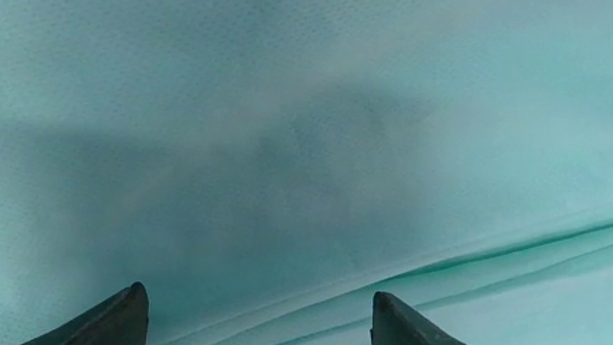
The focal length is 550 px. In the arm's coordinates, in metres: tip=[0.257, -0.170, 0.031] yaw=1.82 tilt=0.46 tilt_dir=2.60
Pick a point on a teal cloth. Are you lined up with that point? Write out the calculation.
Teal cloth: at (452, 103)
Spot straight below the gripper: (236, 258)
Gap right in the picture: about 0.065 m
Gap up in the picture: about 0.042 m
Picture right, in the arm's axes = (cos(yaw), sin(yaw)) = (cos(1.82), sin(1.82)) = (-0.247, 0.969)
Picture up, in the arm's axes = (-sin(yaw), cos(yaw)) = (-0.969, -0.247)
Move = gap right * picture right + gap up * picture up = 0.065 * (-0.247, 0.969) + 0.042 * (-0.969, -0.247) = (-0.057, 0.053) m
New position = tip + move = (0.257, -0.170) + (-0.057, 0.053) = (0.200, -0.117) m
Length of the move = sqrt((-0.057)^2 + 0.053^2) = 0.078 m
Lined up (within 0.02 m)? 0.078 >= 0.02, so no
